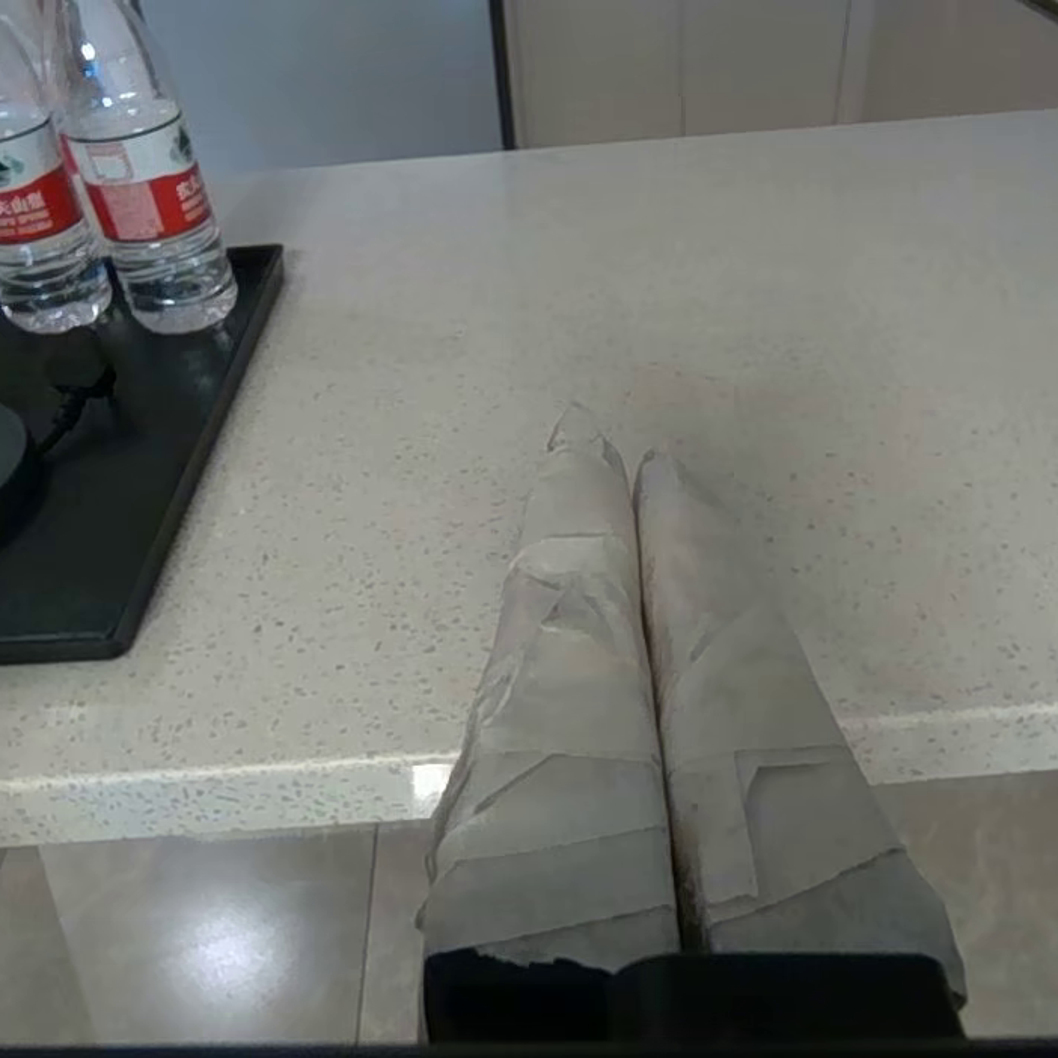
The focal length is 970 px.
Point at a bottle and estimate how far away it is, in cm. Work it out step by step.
Location: (109, 88)
Opposite edges: (82, 181), (190, 142)
Span in the image = sqrt((190 - 82)^2 + (181 - 142)^2) = 115 px
Actual span ≈ 6.3 cm
Depth = focal length * actual span / span in the image = 970 * 6.3 / 115 = 53.1 cm
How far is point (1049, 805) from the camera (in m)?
1.304
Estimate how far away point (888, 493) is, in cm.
43.8
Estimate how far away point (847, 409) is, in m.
0.489
